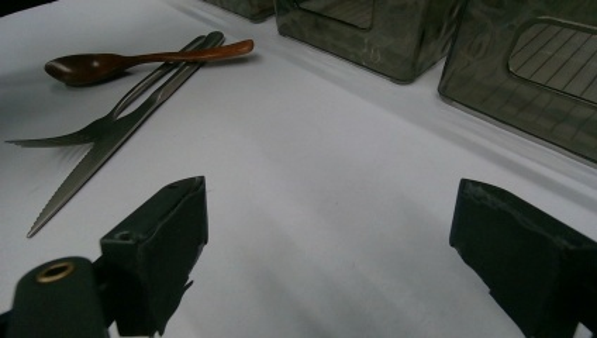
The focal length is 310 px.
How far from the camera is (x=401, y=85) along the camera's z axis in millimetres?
223

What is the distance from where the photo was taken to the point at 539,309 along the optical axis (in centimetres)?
6.7

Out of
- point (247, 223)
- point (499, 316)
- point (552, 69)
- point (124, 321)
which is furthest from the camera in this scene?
point (552, 69)

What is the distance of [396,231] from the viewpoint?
14.7cm

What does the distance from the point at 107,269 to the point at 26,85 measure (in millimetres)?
317

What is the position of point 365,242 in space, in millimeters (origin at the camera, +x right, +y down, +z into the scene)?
(32, 35, 145)

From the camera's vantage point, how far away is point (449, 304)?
0.123m

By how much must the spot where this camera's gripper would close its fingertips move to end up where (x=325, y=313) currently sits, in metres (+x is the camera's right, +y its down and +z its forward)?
(0.003, 0.053, 0.013)

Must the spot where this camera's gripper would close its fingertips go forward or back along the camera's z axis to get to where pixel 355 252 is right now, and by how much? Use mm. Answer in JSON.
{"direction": "forward", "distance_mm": 29}

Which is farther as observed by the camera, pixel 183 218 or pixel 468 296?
pixel 468 296

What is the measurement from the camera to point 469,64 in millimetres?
181

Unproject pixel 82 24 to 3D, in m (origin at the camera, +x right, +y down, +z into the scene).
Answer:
(-0.259, -0.174, 0.365)

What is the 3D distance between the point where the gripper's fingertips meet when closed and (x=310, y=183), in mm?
59

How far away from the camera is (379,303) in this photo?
0.413ft

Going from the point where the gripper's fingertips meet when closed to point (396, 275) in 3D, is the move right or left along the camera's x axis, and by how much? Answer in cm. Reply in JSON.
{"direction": "right", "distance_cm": 3.4}

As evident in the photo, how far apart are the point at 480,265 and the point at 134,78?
287mm

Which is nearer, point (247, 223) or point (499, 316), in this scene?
point (499, 316)

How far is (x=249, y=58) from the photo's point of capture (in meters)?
0.272

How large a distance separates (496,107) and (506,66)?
2.5 centimetres

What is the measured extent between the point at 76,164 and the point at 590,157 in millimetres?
302

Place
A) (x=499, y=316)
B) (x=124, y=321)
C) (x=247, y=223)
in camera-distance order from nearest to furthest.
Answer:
(x=124, y=321) → (x=499, y=316) → (x=247, y=223)

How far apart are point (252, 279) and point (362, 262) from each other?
0.164 feet

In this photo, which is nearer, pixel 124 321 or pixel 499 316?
pixel 124 321

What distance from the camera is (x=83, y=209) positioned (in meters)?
0.175

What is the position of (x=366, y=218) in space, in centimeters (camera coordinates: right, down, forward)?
(3.4, 2.5, 15.3)

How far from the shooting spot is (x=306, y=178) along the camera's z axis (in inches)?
6.86

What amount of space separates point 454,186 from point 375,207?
0.146 ft
